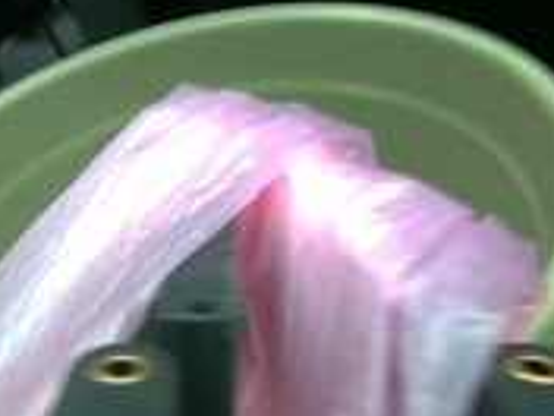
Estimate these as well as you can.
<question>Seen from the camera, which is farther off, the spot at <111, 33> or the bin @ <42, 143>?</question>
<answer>The spot at <111, 33> is further away.</answer>
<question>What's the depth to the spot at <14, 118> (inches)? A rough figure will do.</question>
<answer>I'd estimate 10 inches.</answer>
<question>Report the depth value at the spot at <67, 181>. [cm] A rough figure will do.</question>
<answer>I'd say 28 centimetres.</answer>
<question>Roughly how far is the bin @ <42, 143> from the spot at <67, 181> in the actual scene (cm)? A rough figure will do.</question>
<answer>I get 2 centimetres.</answer>
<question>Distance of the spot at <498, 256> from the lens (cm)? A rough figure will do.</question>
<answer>Its depth is about 10 centimetres.</answer>
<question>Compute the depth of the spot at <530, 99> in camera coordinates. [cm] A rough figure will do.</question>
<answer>Somewhere near 21 centimetres.</answer>
